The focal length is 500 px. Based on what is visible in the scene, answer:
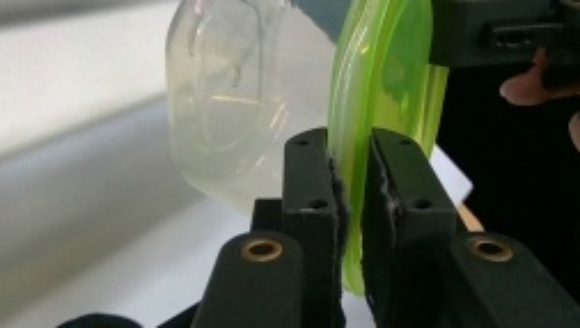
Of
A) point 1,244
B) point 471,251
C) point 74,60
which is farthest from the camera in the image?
point 74,60

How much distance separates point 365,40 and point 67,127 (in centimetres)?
26.1

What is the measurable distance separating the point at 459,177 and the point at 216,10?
0.43m

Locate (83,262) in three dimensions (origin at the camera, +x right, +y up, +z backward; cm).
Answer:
(-11.5, -5.5, -27.9)

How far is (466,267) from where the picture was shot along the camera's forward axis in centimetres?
6.7

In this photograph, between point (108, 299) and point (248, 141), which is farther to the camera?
point (108, 299)

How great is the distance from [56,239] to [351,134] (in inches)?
9.18

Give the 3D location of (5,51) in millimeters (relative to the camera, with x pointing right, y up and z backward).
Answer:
(-179, 71, -314)

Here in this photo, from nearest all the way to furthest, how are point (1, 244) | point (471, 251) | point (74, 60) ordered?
point (471, 251) < point (1, 244) < point (74, 60)

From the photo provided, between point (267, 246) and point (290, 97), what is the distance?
0.09 metres

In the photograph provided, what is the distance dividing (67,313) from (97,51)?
7.29 inches

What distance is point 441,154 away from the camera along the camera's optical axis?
54.2 cm

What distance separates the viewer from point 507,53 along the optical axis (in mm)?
166

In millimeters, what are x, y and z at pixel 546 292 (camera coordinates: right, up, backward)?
(32, -16, -61)

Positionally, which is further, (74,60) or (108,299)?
(74,60)

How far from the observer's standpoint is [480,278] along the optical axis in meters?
0.06

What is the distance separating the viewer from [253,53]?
0.522 ft

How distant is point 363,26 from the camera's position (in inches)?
3.85

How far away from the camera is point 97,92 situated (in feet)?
1.10

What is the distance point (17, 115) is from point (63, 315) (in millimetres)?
121

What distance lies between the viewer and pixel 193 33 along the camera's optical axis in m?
0.17

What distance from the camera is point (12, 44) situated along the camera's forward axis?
32.0cm
